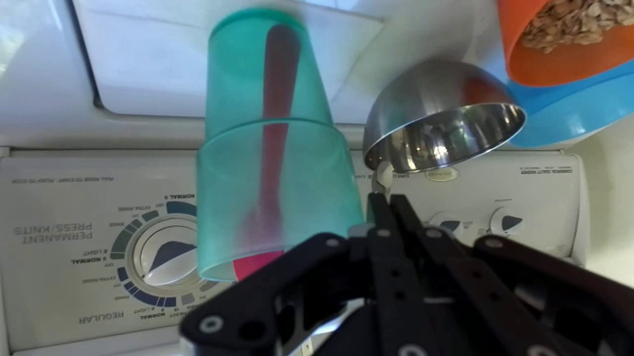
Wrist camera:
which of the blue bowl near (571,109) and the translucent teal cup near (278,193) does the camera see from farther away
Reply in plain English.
The blue bowl is further.
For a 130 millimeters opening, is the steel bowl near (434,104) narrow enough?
Yes.
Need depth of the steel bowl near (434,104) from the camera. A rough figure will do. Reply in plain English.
I'd estimate 233 millimeters.
